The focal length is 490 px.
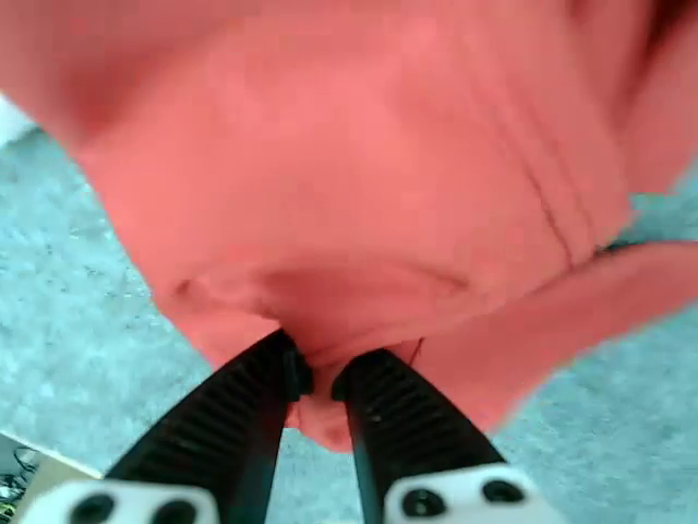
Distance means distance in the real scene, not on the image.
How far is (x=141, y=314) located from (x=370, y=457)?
113mm

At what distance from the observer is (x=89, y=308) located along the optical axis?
0.553ft

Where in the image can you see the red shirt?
(349, 164)

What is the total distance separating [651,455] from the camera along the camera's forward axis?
233mm

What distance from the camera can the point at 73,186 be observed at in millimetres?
144

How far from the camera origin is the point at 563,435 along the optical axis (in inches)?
8.65

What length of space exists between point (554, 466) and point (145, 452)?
20.9cm

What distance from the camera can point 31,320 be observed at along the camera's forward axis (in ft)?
0.557

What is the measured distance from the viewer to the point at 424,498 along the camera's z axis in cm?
7.4

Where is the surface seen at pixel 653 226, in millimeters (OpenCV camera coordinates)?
(101, -9, 159)

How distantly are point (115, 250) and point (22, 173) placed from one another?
33 mm

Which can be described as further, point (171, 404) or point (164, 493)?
point (171, 404)

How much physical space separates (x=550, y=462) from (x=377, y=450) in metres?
0.181

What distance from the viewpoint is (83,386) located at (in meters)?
0.186

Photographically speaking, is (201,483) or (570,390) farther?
(570,390)

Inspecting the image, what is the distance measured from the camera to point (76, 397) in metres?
0.190

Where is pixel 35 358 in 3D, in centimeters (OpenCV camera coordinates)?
(-10.8, 3.7, 17.9)

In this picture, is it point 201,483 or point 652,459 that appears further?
point 652,459
